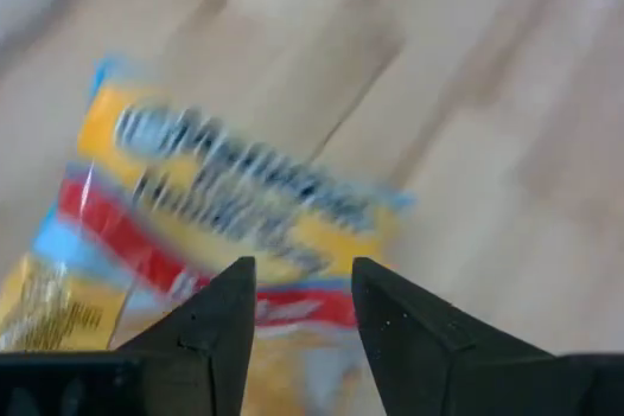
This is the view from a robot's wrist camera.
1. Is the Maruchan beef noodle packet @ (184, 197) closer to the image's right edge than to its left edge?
no
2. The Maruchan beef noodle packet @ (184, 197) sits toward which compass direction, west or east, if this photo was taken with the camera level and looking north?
west
